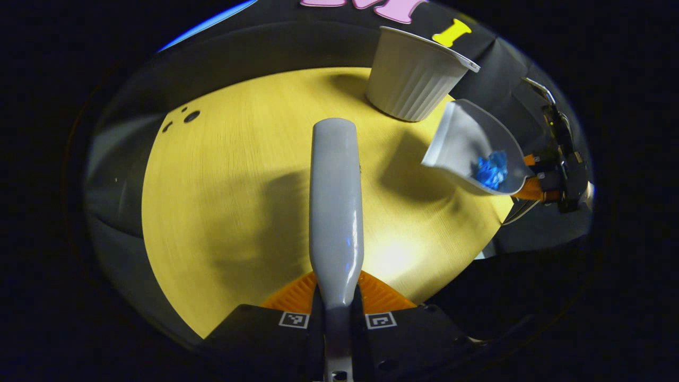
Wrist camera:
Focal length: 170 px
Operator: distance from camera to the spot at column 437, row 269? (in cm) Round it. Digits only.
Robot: 21
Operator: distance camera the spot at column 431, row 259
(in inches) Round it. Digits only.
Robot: 8
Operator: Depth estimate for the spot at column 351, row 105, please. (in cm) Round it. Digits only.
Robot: 30
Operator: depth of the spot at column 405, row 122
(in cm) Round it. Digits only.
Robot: 31
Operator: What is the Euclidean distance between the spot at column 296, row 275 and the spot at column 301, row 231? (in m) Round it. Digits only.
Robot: 0.06
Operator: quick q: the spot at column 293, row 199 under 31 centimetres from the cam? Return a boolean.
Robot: true
